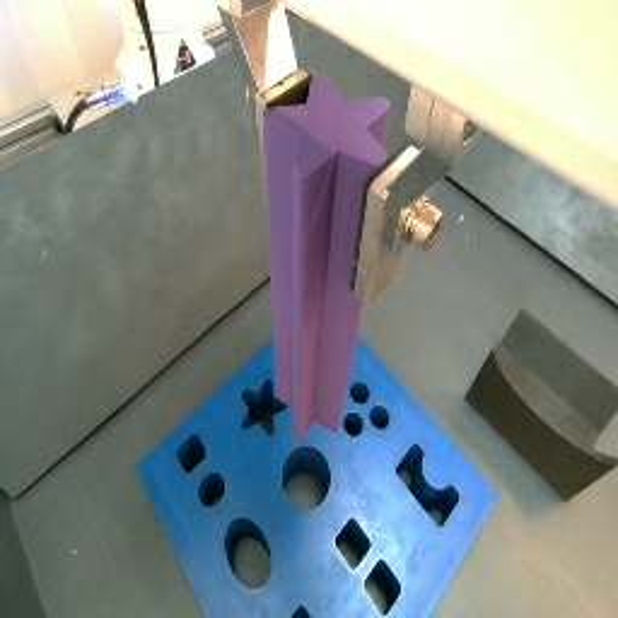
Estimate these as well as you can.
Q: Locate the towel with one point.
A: not in view
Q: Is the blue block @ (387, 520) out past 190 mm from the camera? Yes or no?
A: yes
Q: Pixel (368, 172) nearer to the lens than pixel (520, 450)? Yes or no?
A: yes
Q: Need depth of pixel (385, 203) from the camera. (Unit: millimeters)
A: approximately 111 mm
